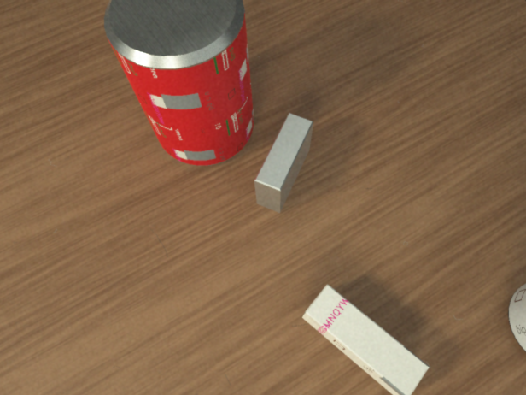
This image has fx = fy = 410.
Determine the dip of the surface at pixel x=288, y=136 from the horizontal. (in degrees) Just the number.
0
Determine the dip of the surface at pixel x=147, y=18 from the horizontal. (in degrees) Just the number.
0
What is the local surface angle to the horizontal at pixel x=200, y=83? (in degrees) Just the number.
90
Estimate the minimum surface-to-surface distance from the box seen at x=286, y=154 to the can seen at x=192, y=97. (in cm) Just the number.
2.6
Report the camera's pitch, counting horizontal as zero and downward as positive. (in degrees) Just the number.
66
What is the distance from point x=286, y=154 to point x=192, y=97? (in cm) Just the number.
6.9
